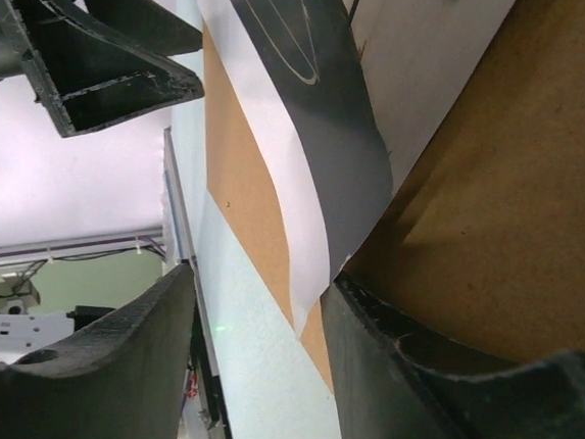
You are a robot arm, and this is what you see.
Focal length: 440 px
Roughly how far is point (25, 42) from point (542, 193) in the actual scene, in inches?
My estimate is 9.2 in.
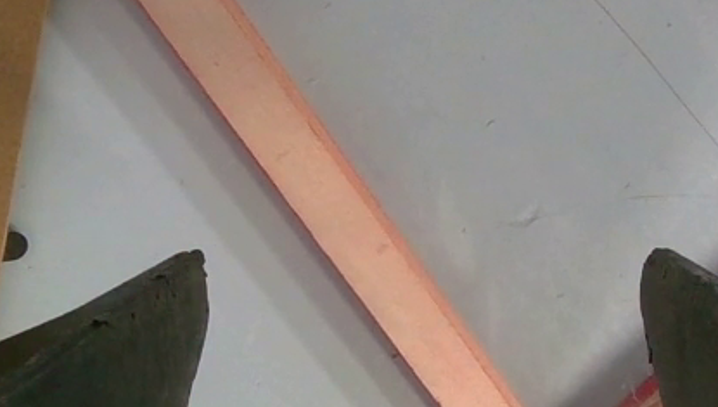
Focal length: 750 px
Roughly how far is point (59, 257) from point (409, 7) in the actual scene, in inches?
My estimate is 4.4 in.
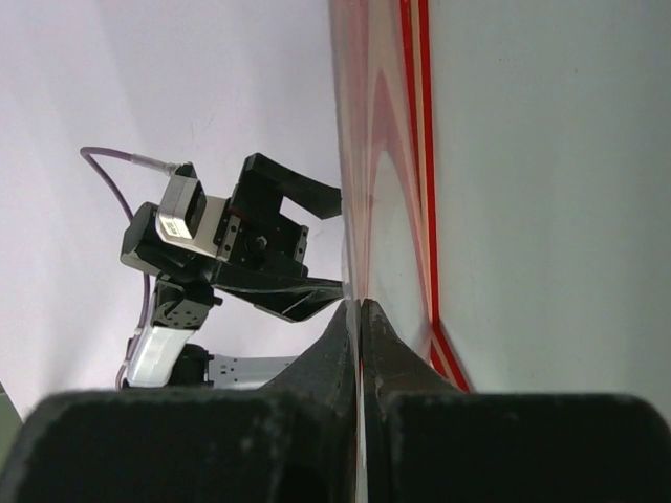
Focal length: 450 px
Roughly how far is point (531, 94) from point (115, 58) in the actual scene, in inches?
My estimate is 35.8 in.
